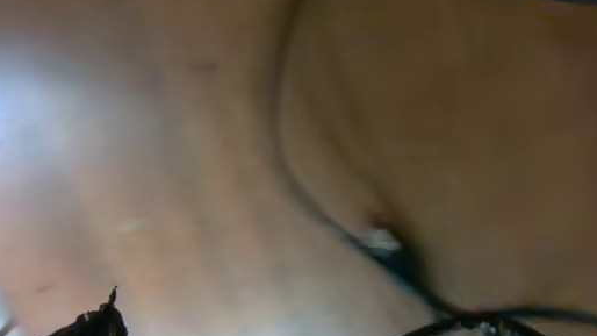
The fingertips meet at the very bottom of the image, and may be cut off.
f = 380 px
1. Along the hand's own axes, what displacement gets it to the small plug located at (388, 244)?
right by 3.5 centimetres, down by 2.3 centimetres, forward by 7.5 centimetres
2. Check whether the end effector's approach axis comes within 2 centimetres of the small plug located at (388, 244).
no
